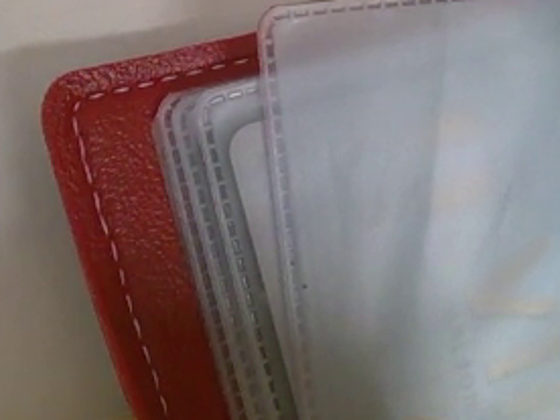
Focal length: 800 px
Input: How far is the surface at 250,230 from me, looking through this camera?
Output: Approx. 8.8 cm
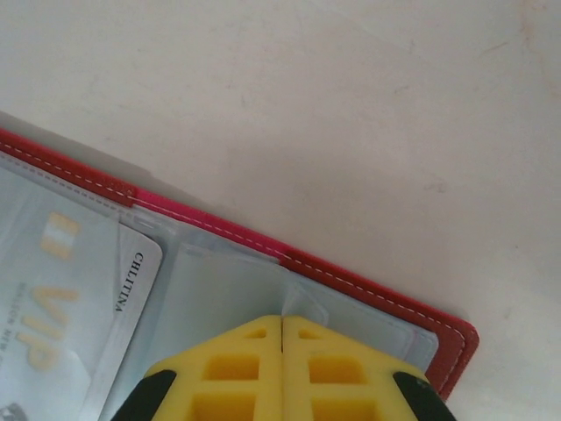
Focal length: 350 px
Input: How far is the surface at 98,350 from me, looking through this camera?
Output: Approx. 9.6 cm
